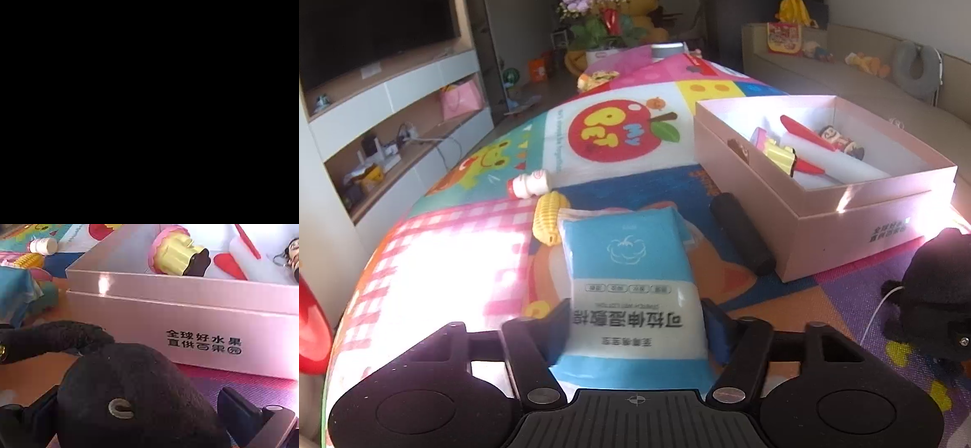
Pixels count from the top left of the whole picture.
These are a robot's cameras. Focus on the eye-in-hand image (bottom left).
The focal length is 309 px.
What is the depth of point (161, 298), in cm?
18.7
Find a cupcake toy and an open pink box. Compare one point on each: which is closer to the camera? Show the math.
Cupcake toy: at (175, 251), depth: about 28.1 cm
Open pink box: at (220, 329), depth: about 18.1 cm
Depths: 18.1 < 28.1
Closer: open pink box
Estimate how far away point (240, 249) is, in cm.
29.1
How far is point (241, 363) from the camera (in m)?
0.189
